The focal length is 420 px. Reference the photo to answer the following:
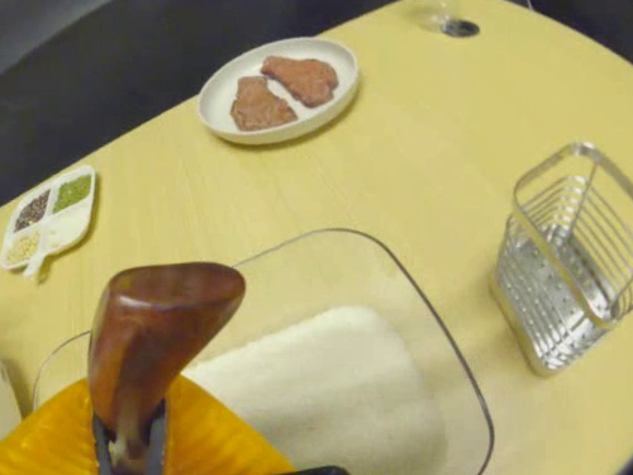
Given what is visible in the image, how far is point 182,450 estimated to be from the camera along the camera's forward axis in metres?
0.09

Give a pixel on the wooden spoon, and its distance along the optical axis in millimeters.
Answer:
(152, 327), 75 millimeters

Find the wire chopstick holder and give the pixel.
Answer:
[576, 257]

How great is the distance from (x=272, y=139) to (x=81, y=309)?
277 millimetres

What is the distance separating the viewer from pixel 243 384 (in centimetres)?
25.5

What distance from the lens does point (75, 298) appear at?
1.164ft

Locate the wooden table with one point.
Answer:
(513, 105)

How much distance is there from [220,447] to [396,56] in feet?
1.65

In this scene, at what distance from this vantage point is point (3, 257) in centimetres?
41.0

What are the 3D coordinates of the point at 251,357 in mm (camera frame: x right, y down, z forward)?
(-39, 94, 271)

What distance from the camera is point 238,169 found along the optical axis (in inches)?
16.50

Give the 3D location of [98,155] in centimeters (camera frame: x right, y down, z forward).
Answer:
(-31.8, -14.2, 52.9)

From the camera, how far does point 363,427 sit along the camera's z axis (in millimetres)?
226

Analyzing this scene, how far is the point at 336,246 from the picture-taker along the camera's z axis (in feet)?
1.07

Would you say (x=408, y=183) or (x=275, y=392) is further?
(x=408, y=183)

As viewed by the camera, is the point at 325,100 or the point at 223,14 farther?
the point at 223,14

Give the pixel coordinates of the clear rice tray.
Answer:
(456,384)

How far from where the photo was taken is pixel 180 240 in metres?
0.37

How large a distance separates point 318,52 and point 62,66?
1.298ft

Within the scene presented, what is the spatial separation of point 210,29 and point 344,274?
1.651ft

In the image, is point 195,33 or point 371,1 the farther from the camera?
point 371,1
